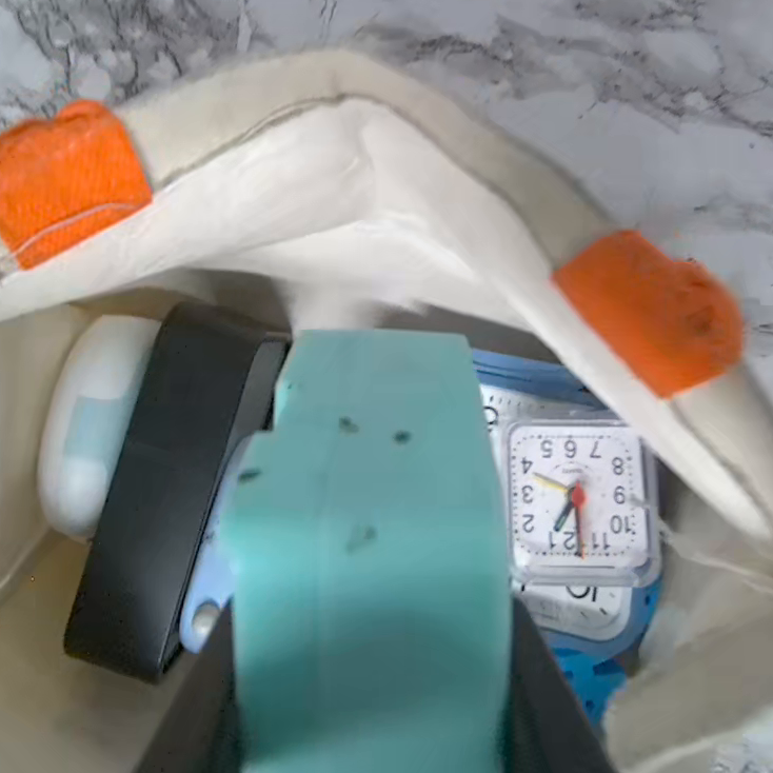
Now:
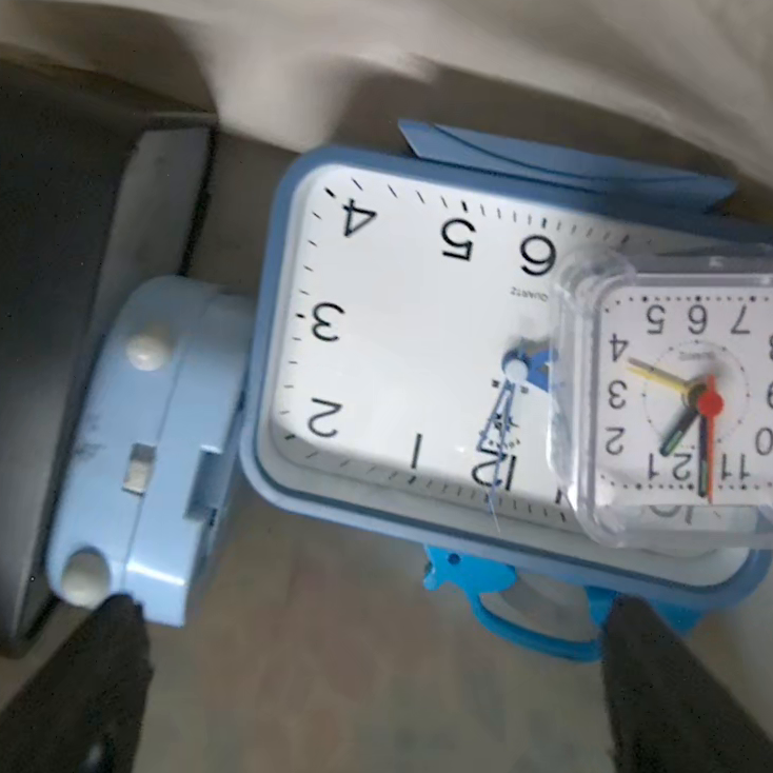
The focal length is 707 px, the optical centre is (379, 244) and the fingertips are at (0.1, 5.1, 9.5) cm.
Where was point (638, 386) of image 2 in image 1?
[539, 489]
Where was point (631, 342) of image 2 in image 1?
[533, 462]
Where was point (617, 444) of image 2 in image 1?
[530, 526]
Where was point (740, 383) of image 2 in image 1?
[598, 488]
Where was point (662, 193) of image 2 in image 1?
[558, 379]
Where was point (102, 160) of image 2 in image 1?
[239, 361]
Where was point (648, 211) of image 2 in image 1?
[543, 389]
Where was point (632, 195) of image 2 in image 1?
[534, 380]
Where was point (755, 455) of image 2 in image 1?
[611, 533]
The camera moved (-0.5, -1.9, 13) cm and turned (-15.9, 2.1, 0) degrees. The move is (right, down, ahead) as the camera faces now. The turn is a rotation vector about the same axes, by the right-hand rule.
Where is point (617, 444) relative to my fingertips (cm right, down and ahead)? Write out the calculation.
In image 1: (530, 526)
Lens distortion: small, but non-square pixels can throw off triangulation
Estimated depth ≈ 16.9 cm
Right of the camera ≈ 5.7 cm
Down from the camera ≈ 4.5 cm
From the fingertips = (right, down, depth) - fingertips = (5.7, 4.5, 16.9) - (0.1, 5.1, 9.5) = (5.6, -0.6, 7.4) cm
Between the fingers? no
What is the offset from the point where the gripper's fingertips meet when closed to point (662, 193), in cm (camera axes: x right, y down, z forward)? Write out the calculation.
In image 1: (558, 379)
Lens distortion: small
Without the rotation = (558, 379) rotated by (15.9, -2.1, 0) degrees = (528, 181)
Parallax in x = 528 - 662 = -134 px
Pixels from centre = 528 - 379 = 149 px
Depth = (focal length × move right - pixels from centre × move ahead) / parallax = (707 × (-0.5) - 149 × 13) / (-134) = (-353.5 - 1937) / (-134) = -2290.5 / (-134) = 17.1 cm
Right of the camera = (x - centre x) × depth / focal length = (662 - 379) × 17.1 / 707 = 6.8 cm
Down from the camera = (y - centre y) × depth / focal length = (193 - 244) × 17.1 / 707 = -1.2 cm
From the fingertips = (right, down, depth) - fingertips = (6.8, -1.2, 17.1) - (0.1, 5.1, 9.5) = (6.7, -6.3, 7.6) cm
Between the fingers? no
